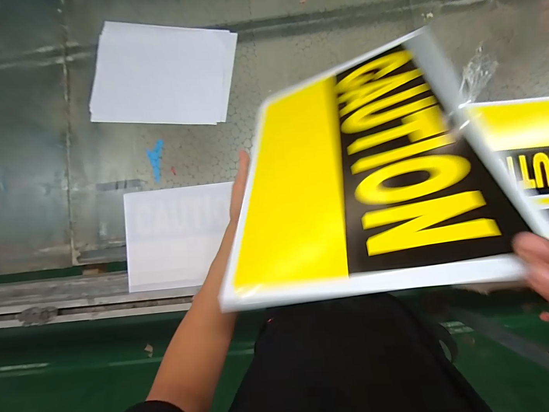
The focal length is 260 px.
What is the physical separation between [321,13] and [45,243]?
976 mm

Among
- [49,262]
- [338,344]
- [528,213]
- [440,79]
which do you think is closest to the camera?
[528,213]

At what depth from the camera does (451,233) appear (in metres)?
0.18

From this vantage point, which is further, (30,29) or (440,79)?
(30,29)

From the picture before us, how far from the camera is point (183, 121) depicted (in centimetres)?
69.4

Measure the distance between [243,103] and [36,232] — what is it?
665 millimetres

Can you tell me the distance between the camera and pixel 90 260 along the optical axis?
0.69m

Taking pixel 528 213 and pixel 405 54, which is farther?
pixel 405 54

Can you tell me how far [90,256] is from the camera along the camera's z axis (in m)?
0.69

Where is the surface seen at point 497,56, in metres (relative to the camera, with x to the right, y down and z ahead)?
(0.557, -0.373, 0.643)

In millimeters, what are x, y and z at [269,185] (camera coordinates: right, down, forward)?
(-7, -27, 332)

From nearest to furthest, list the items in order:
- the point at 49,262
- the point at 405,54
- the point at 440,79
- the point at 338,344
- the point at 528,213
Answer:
the point at 528,213 → the point at 440,79 → the point at 405,54 → the point at 338,344 → the point at 49,262

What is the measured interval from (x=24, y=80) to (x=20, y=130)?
141 millimetres

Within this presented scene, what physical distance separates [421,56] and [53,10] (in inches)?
38.63

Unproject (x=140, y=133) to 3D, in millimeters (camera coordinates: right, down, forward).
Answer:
(-368, -200, 704)

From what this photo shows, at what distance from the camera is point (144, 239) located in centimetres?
67.6

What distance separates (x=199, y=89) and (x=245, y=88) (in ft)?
0.41

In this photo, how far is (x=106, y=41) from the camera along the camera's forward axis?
2.346 feet

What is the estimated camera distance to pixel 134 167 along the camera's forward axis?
688 millimetres

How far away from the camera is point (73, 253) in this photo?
68.5 cm

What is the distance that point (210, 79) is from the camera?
0.69 metres

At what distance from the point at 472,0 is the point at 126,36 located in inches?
36.26

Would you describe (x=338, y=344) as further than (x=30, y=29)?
No
